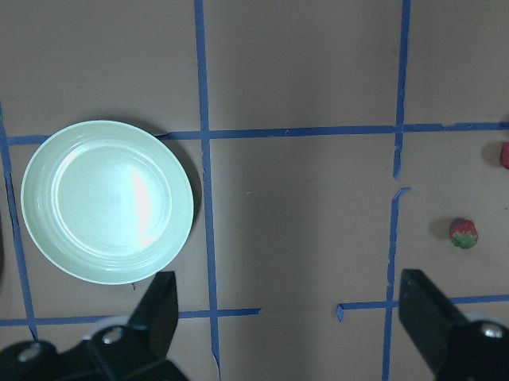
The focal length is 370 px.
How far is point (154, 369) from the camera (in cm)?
8.0
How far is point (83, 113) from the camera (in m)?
0.435
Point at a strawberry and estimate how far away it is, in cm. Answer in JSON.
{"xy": [464, 234], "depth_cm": 46.3}
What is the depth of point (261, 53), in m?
0.432
